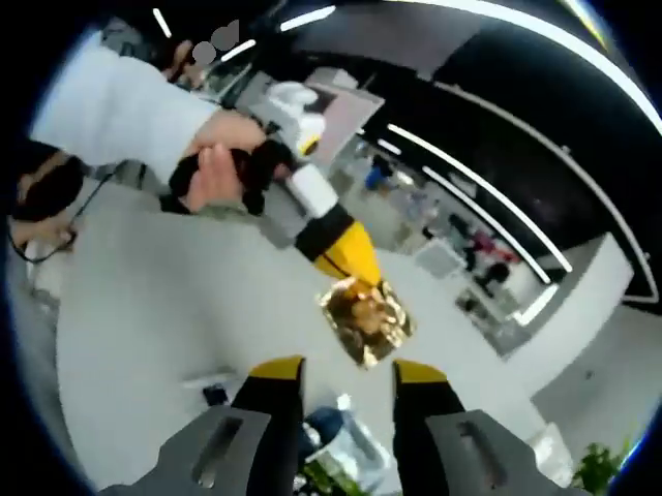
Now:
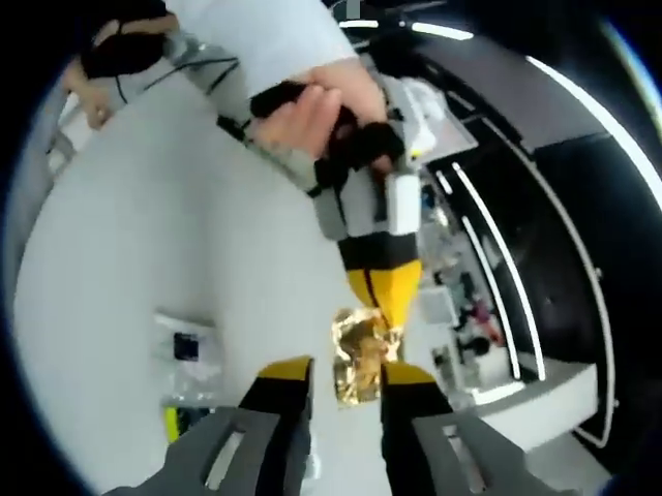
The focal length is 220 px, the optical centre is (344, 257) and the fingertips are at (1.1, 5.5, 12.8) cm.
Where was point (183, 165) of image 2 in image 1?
[150, 255]
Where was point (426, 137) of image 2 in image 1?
[311, 127]
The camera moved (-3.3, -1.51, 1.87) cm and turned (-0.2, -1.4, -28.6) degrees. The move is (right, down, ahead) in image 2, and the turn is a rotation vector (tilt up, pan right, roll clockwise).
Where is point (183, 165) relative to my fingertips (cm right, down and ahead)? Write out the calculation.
Match in image 1: (150, 255)
Lens distortion: too large to triangulate
Depth ≈ 17.5 cm
Right of the camera ≈ -17.5 cm
Down from the camera ≈ -10.0 cm
From the fingertips = (right, down, depth) − fingertips = (-17.5, -10.0, 17.5) − (1.1, 5.5, 12.8) = (-18.6, -15.5, 4.7) cm
Is that point where the fingertips would close? no
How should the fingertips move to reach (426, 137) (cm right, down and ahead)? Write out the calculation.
Match in image 1: (311, 127)
Lens distortion: too large to triangulate
Depth ≈ 13.8 cm
Right of the camera ≈ 6.1 cm
Down from the camera ≈ -8.9 cm
From the fingertips = (right, down, depth) − fingertips = (6.1, -8.9, 13.8) − (1.1, 5.5, 12.8) = (5.0, -14.4, 1.0) cm
Is that point where the fingertips would close? no
